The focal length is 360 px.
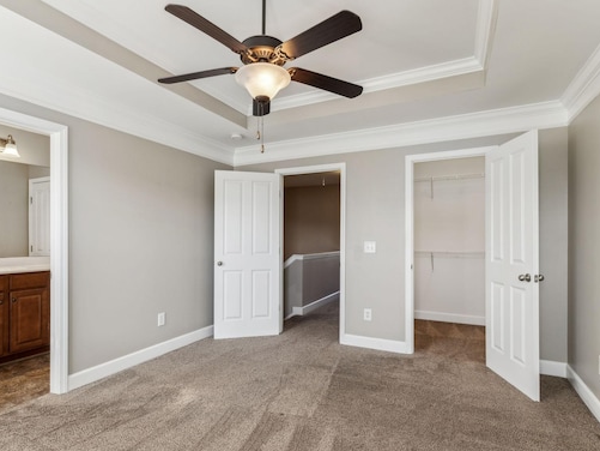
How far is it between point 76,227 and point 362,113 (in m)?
2.60

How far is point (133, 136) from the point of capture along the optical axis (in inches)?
126

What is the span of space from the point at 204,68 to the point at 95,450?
267 cm

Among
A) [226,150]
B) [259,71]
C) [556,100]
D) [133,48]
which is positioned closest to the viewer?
[259,71]

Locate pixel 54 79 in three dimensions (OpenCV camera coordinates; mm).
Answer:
(-1763, -1041, 2515)

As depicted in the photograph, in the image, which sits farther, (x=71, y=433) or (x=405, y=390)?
(x=405, y=390)

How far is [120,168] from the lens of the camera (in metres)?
3.09

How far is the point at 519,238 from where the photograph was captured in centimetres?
286

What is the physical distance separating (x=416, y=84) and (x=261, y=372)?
2747mm

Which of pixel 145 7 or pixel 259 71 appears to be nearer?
pixel 259 71

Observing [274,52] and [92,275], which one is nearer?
[274,52]

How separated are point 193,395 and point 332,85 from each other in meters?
2.33

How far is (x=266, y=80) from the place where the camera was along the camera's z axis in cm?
177

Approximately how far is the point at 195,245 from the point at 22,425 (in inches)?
86.9

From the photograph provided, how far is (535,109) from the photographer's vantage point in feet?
10.8

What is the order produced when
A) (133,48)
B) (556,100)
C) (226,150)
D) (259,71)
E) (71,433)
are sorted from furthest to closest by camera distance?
(226,150)
(556,100)
(133,48)
(71,433)
(259,71)

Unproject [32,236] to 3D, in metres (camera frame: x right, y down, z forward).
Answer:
(-3.05, 0.13, 3.93)

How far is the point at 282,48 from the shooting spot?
1.71m

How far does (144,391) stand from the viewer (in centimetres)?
264

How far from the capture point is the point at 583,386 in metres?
2.69

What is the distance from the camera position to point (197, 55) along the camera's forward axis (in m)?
2.64

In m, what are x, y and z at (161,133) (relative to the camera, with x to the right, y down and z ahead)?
(-1.36, -0.89, 3.47)

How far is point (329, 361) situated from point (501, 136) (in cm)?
263
